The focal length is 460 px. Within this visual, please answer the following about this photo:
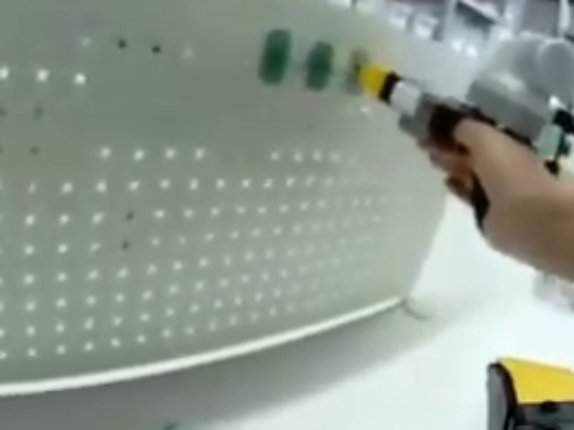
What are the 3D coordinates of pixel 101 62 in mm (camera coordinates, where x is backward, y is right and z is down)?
(-274, -121, -99)

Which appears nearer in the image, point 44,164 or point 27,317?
point 44,164

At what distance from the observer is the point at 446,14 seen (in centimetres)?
337.1

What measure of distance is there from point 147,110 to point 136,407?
26.8cm

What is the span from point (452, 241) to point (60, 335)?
2.817 feet

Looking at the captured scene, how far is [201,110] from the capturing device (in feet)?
1.11

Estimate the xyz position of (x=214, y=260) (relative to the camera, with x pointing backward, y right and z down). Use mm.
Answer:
(-418, -65, 42)

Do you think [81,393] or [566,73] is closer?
[566,73]

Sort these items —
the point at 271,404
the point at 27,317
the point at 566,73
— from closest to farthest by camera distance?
the point at 566,73 → the point at 27,317 → the point at 271,404

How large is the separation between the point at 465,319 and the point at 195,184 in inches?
20.36

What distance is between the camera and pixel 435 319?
67.0 centimetres

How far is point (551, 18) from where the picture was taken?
4.34 meters

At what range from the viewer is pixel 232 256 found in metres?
0.43

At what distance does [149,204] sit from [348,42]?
226 mm

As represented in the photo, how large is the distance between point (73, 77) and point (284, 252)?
0.28 meters

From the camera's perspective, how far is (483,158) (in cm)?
30.0

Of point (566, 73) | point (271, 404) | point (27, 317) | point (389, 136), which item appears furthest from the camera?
point (389, 136)

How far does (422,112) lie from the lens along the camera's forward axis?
342 millimetres

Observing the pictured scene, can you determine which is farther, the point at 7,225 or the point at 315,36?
the point at 315,36

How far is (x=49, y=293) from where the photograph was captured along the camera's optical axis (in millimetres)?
327

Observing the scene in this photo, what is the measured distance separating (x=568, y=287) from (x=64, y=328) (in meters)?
0.88

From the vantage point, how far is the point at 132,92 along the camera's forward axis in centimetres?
29.8

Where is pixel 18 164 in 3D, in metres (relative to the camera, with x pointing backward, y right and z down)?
(-0.269, -0.177, -0.030)
